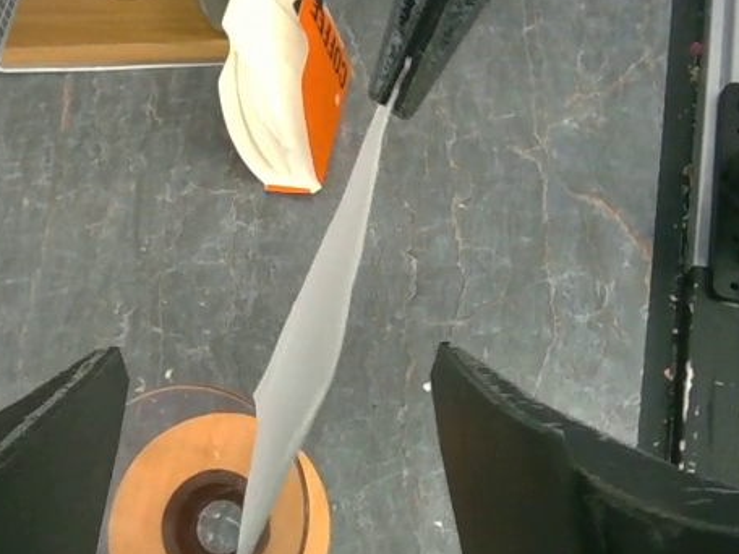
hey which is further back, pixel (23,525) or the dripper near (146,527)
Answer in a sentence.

Of pixel (23,525) and the dripper near (146,527), the more distant from the viewpoint is the dripper near (146,527).

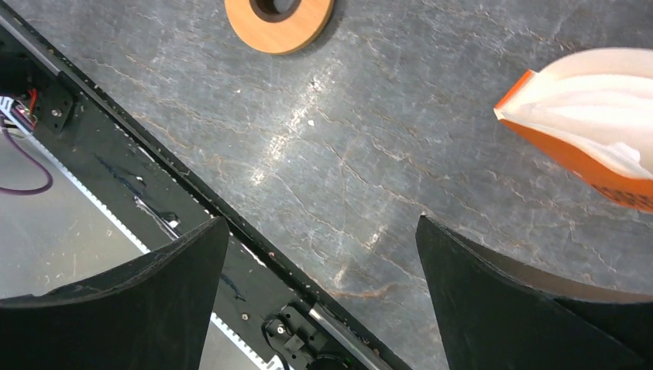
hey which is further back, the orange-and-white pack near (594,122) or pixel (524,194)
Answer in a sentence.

Of the orange-and-white pack near (594,122) and pixel (524,194), the more distant from the viewpoint is pixel (524,194).

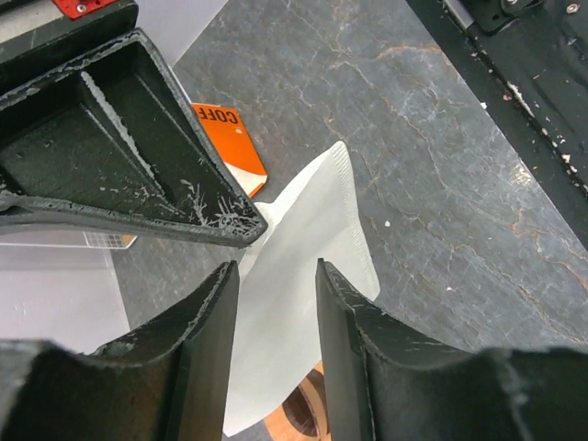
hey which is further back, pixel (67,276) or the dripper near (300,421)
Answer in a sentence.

Of pixel (67,276) and the dripper near (300,421), the more distant from the viewpoint is pixel (67,276).

